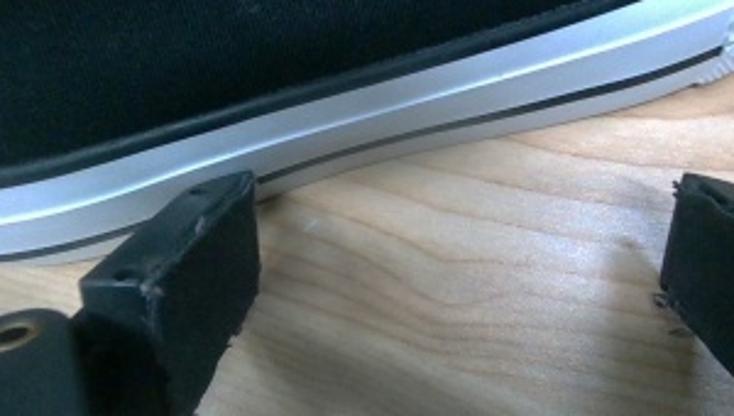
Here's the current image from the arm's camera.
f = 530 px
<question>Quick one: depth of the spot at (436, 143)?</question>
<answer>4.3 in</answer>
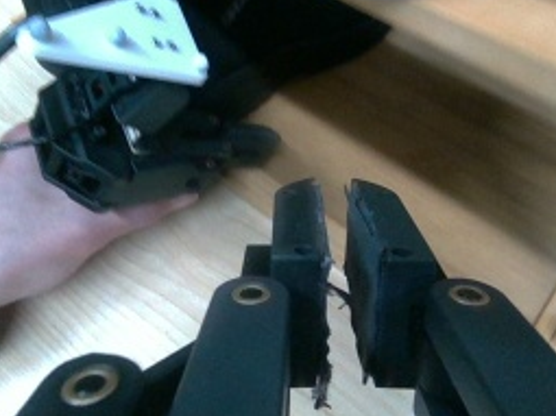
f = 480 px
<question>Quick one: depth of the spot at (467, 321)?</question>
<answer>2.6 in</answer>
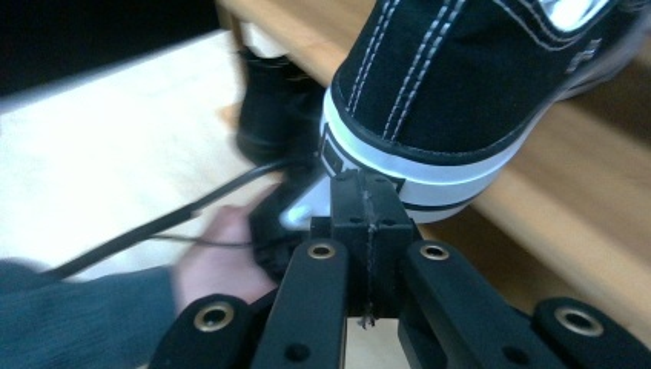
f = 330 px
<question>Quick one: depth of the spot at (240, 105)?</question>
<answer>12.9 in</answer>
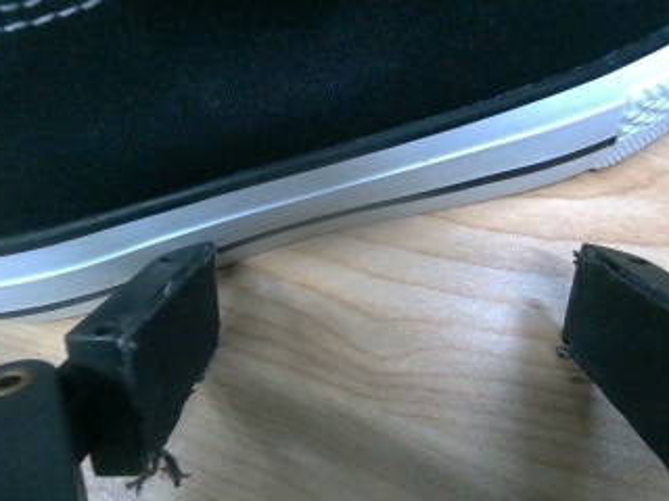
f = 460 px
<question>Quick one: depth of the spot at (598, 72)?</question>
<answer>3.6 in</answer>
